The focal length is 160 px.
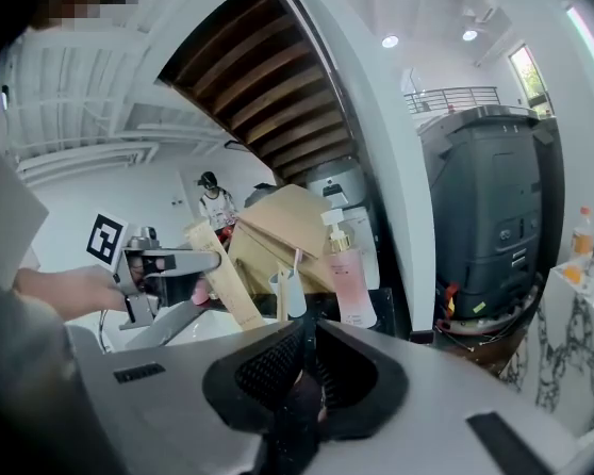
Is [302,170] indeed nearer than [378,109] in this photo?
No

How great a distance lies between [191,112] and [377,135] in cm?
253.5

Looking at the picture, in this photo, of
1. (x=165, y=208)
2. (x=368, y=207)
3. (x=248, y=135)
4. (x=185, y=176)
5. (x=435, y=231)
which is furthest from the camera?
(x=185, y=176)

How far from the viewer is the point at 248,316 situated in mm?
237

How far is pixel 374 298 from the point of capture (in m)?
0.38

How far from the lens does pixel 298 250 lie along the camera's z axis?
0.42 m

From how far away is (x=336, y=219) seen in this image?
0.865ft

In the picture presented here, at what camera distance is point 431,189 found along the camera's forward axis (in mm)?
603

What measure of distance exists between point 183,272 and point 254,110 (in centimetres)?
196.9

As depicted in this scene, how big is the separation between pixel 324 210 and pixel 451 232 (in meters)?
0.59

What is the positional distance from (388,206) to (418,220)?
2.596 feet

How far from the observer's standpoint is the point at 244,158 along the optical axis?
350.3 cm

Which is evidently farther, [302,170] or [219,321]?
[302,170]

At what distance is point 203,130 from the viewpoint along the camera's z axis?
2032mm

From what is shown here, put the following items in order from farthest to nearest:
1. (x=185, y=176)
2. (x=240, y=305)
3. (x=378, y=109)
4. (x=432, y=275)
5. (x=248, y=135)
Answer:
(x=185, y=176) → (x=248, y=135) → (x=432, y=275) → (x=378, y=109) → (x=240, y=305)

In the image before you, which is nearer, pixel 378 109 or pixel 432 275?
pixel 378 109

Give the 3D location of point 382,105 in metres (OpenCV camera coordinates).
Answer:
(0.279, -0.448, 0.404)

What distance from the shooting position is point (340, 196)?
1.33 m

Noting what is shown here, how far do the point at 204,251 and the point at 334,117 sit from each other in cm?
209.8

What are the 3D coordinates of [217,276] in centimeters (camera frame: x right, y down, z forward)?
(-12.0, 5.8, 22.8)

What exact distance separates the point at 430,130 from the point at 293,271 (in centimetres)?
80.9

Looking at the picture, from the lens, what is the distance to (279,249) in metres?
0.49

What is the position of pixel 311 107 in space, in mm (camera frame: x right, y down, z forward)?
(131, -1443, 1481)
